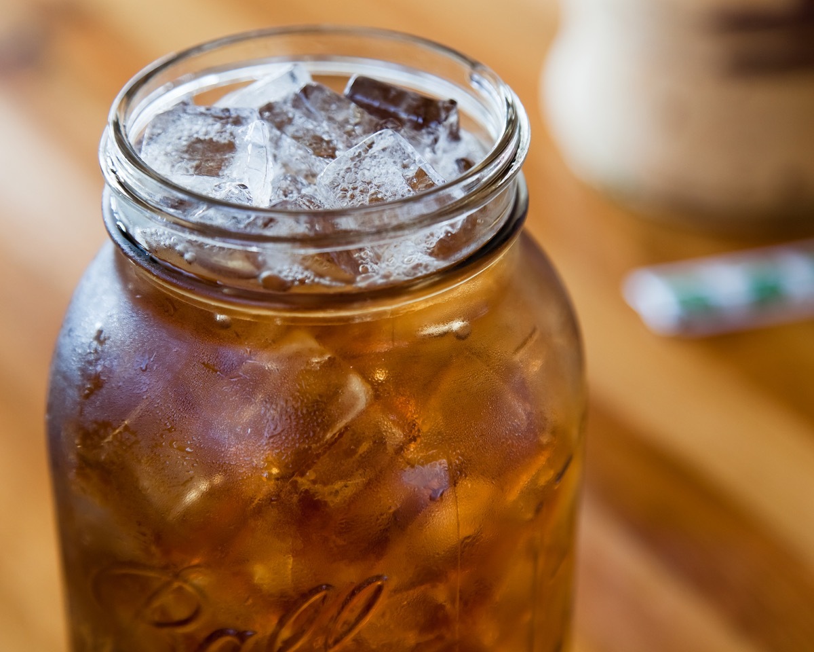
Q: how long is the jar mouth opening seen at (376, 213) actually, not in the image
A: 70 mm
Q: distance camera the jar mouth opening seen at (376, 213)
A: 238 mm
